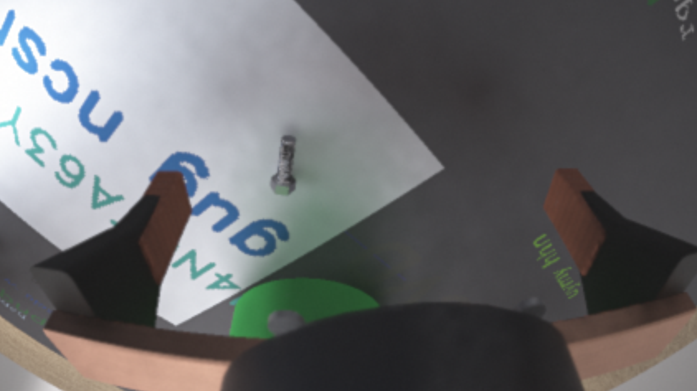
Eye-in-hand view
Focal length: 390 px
**From the TCP, which is closer: the spot at pixel (316, 76) or the spot at pixel (63, 182)? Return JSON.**
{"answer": "spot at pixel (316, 76)"}

**Say whether the bolt is less than 1 centimetre from the pincer tips. Return JSON.**
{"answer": false}

**need to line the fingers up with the spot at pixel (435, 175), which way, left or right? Return JSON.**
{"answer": "right"}

**Along the direction of approach, how far does the spot at pixel (435, 175) lie ahead of the tips in cm? Return JSON.**
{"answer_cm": 2.8}

